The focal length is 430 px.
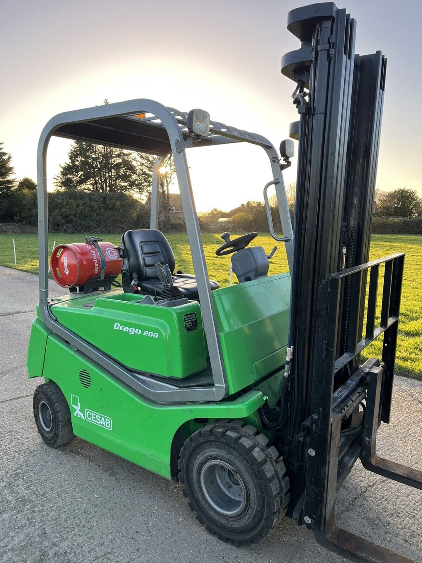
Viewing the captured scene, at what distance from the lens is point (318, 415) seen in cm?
223

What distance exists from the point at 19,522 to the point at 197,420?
4.21 feet

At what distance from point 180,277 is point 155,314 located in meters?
1.35

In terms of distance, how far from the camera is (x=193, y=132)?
229 cm

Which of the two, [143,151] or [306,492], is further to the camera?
[143,151]

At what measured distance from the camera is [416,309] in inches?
349

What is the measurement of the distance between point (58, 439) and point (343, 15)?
11.5 feet

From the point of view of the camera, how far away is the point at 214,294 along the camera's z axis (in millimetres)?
2564

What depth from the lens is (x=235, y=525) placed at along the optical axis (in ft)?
8.26

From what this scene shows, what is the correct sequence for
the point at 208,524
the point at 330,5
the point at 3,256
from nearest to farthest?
the point at 330,5 < the point at 208,524 < the point at 3,256

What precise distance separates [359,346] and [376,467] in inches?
38.1

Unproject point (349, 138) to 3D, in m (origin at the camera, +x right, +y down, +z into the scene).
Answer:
(0.86, -0.89, 2.68)

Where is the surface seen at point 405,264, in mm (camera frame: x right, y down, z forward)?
(7490, -672, 16609)

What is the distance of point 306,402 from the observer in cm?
260

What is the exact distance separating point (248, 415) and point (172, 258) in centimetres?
199

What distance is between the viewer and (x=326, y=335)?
7.08ft

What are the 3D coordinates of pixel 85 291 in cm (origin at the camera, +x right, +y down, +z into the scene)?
(-115, 9, 395)

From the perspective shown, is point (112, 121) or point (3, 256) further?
point (3, 256)

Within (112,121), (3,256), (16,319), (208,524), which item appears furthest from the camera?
(3,256)

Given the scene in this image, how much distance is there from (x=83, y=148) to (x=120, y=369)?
35.4 metres

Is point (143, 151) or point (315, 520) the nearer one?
point (315, 520)

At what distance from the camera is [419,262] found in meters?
16.9

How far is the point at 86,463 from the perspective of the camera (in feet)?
11.0
